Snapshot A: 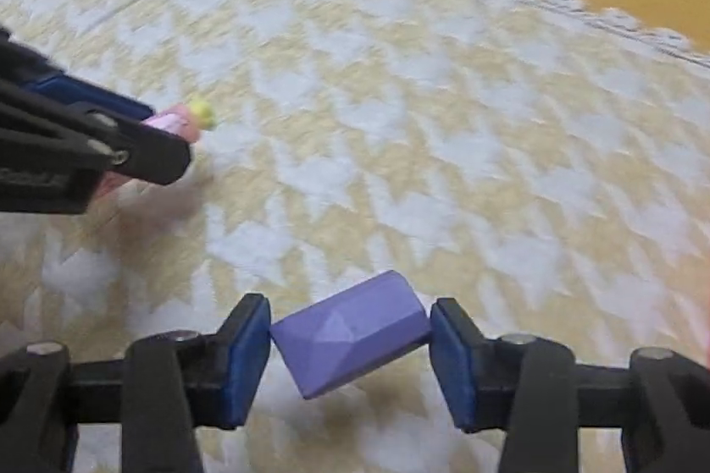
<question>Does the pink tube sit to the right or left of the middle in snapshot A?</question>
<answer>left</answer>
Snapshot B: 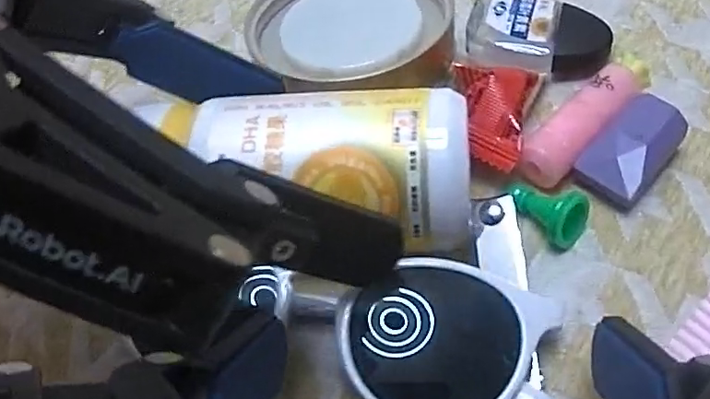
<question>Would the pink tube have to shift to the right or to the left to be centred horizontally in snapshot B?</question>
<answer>left</answer>
